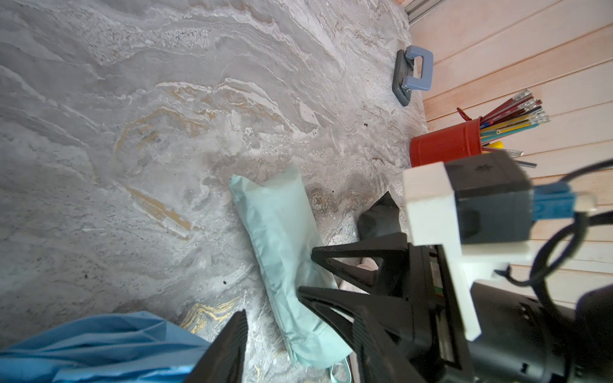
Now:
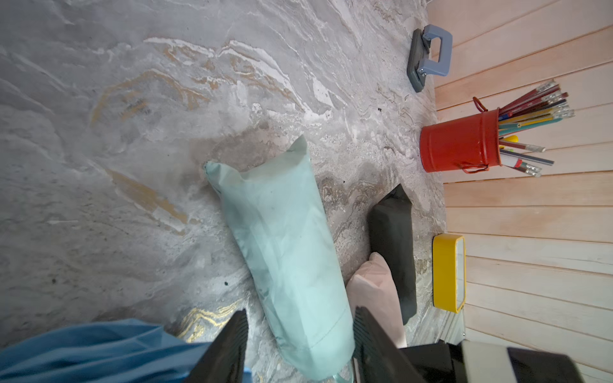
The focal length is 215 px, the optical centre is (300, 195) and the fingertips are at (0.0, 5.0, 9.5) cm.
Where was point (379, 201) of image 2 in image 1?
[369, 208]
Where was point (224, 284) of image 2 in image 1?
[223, 283]
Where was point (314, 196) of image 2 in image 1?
[306, 205]
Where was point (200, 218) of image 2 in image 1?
[202, 225]
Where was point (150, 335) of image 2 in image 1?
[156, 328]
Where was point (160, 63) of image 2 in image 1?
[168, 102]
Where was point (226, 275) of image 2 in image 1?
[224, 275]
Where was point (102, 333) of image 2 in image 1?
[119, 322]
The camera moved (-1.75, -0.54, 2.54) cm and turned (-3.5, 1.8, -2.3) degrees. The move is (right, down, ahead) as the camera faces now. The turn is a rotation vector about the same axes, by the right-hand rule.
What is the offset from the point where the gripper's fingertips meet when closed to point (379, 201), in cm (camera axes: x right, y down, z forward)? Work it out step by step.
Same point in image 1: (369, 208)
Lens distortion: small
Without the rotation = (369, 208) rotated by (3.5, -1.8, 2.3) degrees = (361, 197)
Shift in x = 361 - 379 = -18 px
Pixels from centre = 361 - 300 = 61 px
Depth = (focal length · move right - pixels from centre · move ahead) / shift = (215 · (-1.75) - 61 · 2.54) / (-18) = (-376.25 - 154.94) / (-18) = -531.19 / (-18) = 29.5 cm
Right of the camera = (x - centre x) · depth / focal length = (379 - 300) · 29.5 / 215 = 10.8 cm
Down from the camera = (y - centre y) · depth / focal length = (201 - 195) · 29.5 / 215 = 0.8 cm
From the fingertips = (right, down, depth) - fingertips = (10.8, 0.8, 29.5) - (0.0, 5.0, 9.5) = (10.8, -4.2, 20.0) cm
Between the fingers? no
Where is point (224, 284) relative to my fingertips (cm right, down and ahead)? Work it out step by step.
Same point in image 1: (223, 283)
Lens distortion: small
Without the rotation = (223, 283) rotated by (3.5, -1.8, 2.3) degrees = (214, 266)
Shift in y = 266 - 284 = -18 px
Pixels from centre = 266 - 195 = 71 px
Depth = (focal length · move down - pixels from centre · move ahead) / shift = (215 · (-0.54) - 71 · 2.54) / (-18) = (-116.1 - 180.34) / (-18) = -296.44 / (-18) = 16.5 cm
Right of the camera ≈ -5.8 cm
Down from the camera ≈ 6.3 cm
From the fingertips = (right, down, depth) - fingertips = (-5.8, 6.3, 16.5) - (0.0, 5.0, 9.5) = (-5.8, 1.3, 7.0) cm
Between the fingers? no
